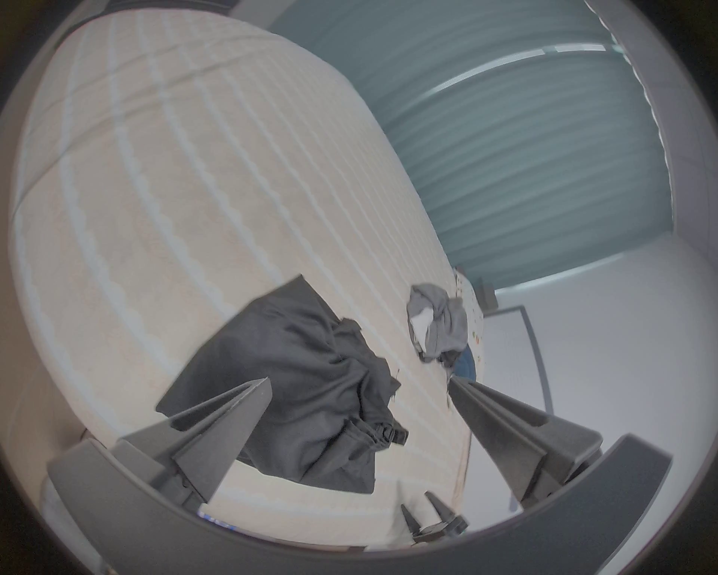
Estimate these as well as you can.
Please compare the point at (x=392, y=396) and the point at (x=513, y=166) and say which is nearer to the camera. Answer: The point at (x=392, y=396).
depth of the point at (x=366, y=410)
Answer in centimeters. Answer: ~25.6 cm.
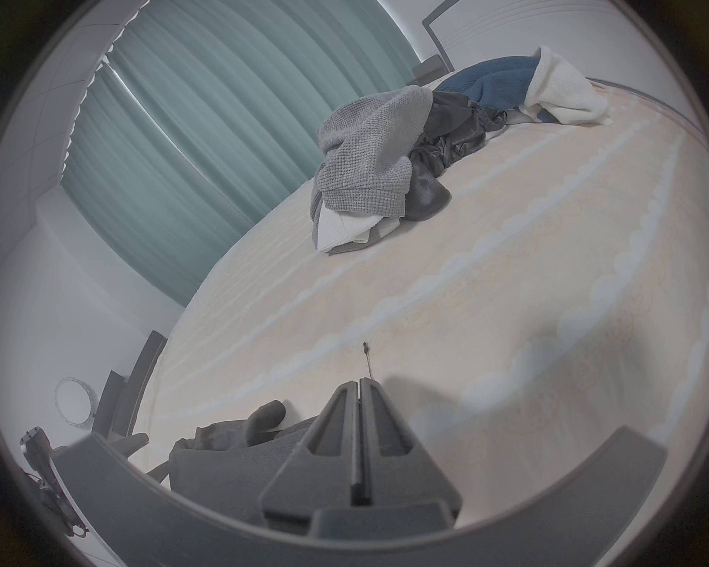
Please compare the point at (x=354, y=150) and the point at (x=430, y=338) and say which is nearer to the camera. Answer: The point at (x=430, y=338).
depth of the point at (x=510, y=323)
Answer in centimeters. Answer: ~8.1 cm.
